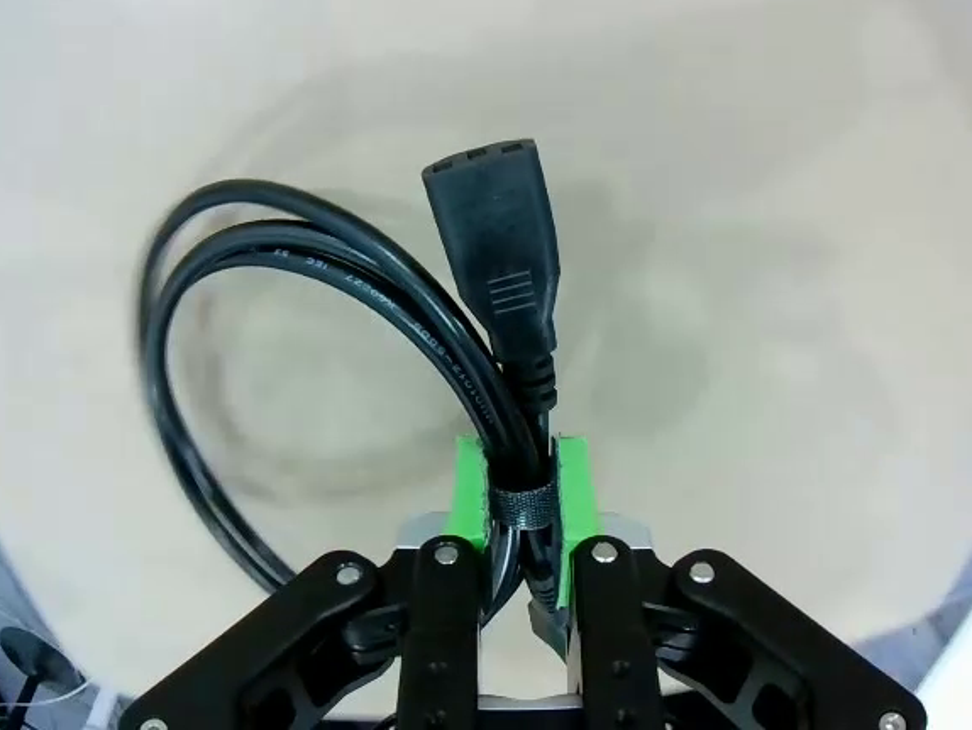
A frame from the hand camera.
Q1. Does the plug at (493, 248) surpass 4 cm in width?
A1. no

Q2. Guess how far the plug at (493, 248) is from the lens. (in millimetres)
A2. 118

